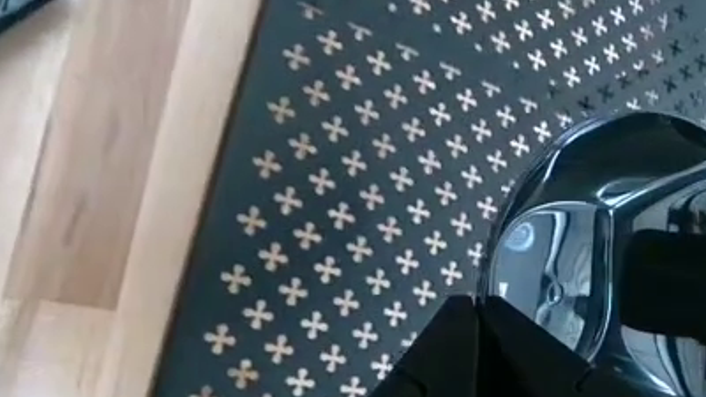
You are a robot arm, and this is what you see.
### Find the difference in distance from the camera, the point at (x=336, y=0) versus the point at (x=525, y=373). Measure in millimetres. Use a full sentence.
The range offset of the point at (x=336, y=0) beyond the point at (x=525, y=373) is 102 millimeters.

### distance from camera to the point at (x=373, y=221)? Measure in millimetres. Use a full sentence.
From the look of it, the point at (x=373, y=221) is 171 millimeters from the camera.

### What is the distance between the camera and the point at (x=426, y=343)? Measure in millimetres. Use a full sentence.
The estimated depth of the point at (x=426, y=343) from the camera is 81 millimeters.

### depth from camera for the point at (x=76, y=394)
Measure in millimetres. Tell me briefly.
The depth at the point at (x=76, y=394) is 264 millimeters.

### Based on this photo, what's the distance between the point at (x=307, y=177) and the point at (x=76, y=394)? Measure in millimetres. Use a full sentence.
The vector from the point at (x=307, y=177) to the point at (x=76, y=394) has a length of 173 millimeters.

